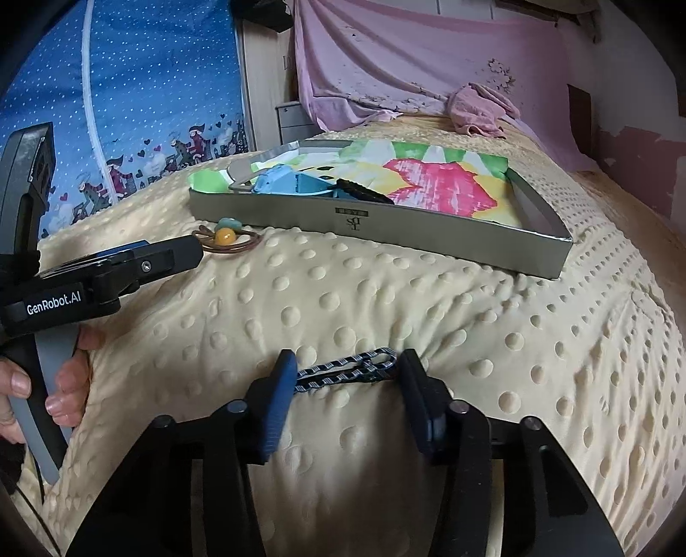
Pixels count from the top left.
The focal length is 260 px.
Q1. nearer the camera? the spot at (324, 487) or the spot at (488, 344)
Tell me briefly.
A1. The spot at (324, 487).

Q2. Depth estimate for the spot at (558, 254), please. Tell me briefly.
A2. Approximately 13.8 centimeters.

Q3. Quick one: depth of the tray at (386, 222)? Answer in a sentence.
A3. I'd say 17.2 centimeters.

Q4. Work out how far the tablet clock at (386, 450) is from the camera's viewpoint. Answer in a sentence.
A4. The camera can't see the tablet clock from here.

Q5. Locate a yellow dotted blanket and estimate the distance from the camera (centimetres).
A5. (471, 308), 13.0 centimeters

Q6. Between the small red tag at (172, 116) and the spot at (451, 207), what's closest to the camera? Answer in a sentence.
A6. I can't spot any small red tag.

